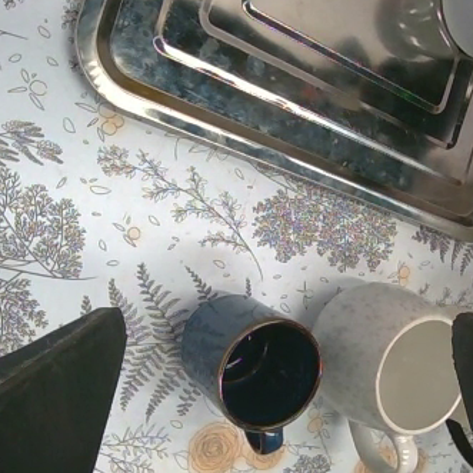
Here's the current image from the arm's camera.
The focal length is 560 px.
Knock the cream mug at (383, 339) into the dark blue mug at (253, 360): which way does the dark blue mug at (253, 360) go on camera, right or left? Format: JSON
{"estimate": "left"}
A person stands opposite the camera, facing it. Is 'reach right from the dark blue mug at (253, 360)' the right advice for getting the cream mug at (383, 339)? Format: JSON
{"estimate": "no"}
